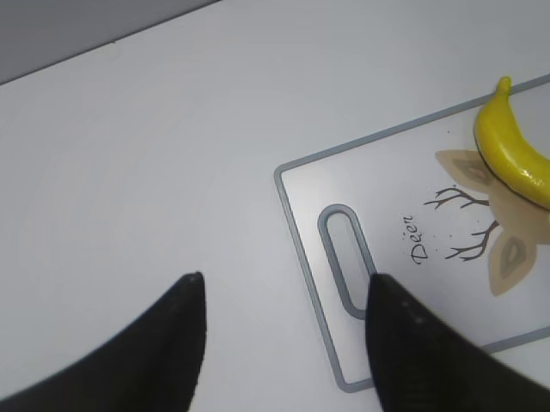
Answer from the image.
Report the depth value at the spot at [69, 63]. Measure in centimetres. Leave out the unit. 48.0
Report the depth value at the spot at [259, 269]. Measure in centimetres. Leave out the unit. 41.4
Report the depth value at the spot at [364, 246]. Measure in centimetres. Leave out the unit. 39.9
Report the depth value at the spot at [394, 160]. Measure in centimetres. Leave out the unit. 41.0
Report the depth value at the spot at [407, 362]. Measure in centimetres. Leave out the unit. 8.7
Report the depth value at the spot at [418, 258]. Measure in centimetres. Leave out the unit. 39.2
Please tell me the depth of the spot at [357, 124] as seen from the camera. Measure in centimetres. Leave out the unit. 42.6
